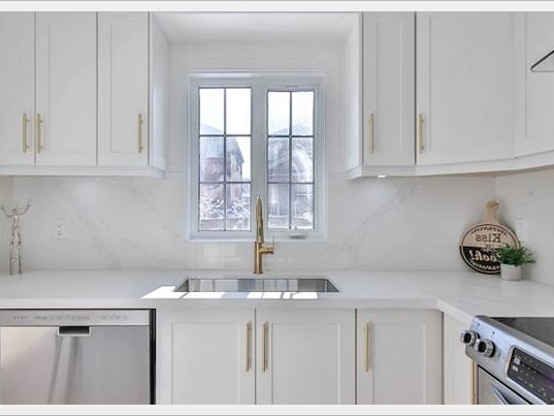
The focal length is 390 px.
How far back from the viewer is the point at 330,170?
2.24m

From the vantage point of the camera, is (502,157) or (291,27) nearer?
(502,157)

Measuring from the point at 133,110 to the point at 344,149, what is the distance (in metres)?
1.15

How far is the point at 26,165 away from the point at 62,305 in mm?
757

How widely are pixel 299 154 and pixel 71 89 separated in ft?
4.10

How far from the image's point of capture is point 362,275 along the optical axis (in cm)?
206

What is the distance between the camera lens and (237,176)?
7.55ft

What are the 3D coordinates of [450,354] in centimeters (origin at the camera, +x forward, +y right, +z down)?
(150, 65, 55)

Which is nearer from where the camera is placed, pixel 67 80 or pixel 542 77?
pixel 542 77

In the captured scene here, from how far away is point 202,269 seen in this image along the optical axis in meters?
2.16

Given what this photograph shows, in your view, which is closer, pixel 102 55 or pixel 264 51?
pixel 102 55

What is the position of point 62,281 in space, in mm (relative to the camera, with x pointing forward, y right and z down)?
(1809, -1027, 350)

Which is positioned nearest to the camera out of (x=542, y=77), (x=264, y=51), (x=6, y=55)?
(x=542, y=77)

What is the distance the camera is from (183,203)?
218cm

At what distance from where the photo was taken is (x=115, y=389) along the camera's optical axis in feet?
4.91

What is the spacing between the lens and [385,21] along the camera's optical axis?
1.89 meters

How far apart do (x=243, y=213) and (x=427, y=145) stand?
1062 mm

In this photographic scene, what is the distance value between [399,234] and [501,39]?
1046 millimetres

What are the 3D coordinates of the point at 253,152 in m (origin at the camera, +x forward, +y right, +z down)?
(2.30, -0.14, -0.33)

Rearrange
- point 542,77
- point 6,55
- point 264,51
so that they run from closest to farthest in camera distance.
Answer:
point 542,77
point 6,55
point 264,51

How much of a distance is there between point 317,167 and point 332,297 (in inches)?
38.2

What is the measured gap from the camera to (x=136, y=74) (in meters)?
1.83

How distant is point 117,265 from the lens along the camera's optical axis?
2139mm
